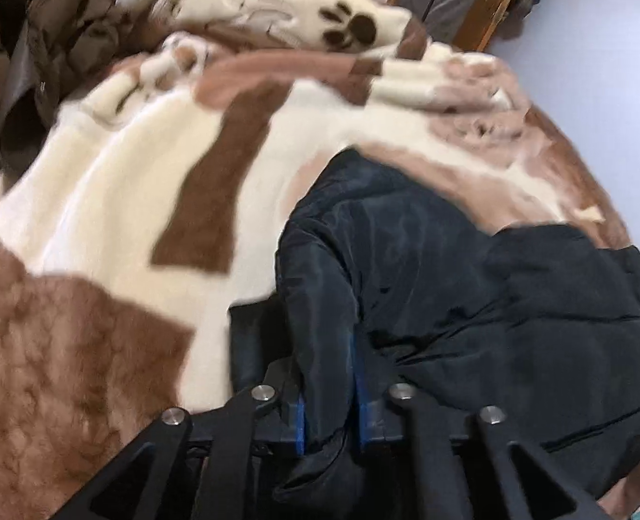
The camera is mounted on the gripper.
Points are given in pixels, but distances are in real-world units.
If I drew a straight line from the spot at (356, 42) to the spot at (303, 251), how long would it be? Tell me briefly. They're about 0.550 meters apart.
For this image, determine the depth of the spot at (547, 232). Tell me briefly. About 0.195 meters from the camera.
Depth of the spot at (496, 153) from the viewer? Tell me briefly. 0.466 meters or so.
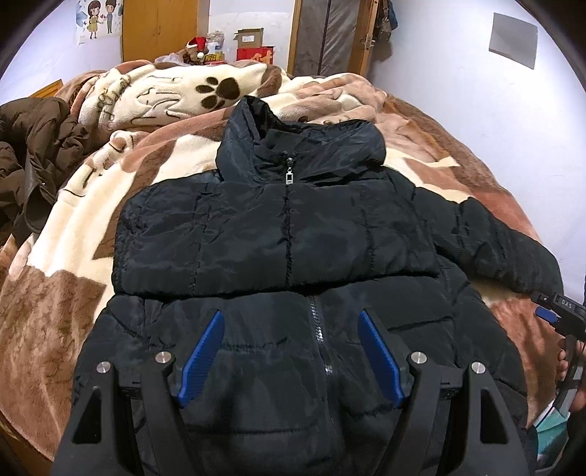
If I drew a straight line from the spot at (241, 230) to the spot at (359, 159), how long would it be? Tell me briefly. They're about 0.222 meters apart.
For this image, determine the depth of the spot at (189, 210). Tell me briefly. About 0.245 meters from the camera.
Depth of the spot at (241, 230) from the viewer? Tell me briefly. 0.234 meters or so.
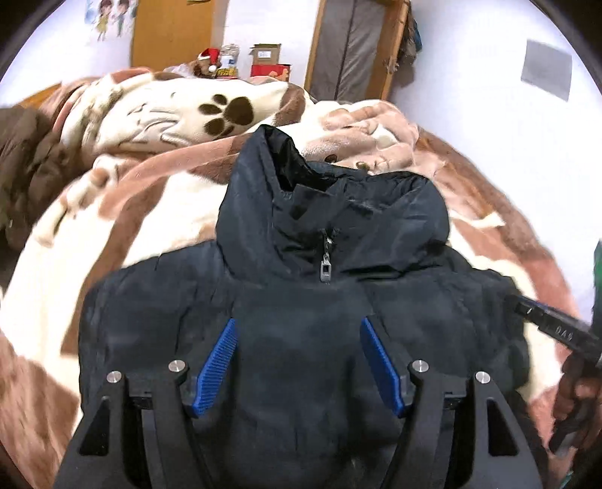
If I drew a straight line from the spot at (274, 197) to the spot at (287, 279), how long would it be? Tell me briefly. They're about 0.100 meters apart.
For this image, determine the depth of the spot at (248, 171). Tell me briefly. About 0.285 meters from the camera.
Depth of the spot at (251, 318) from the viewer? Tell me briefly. 0.164 meters or so.
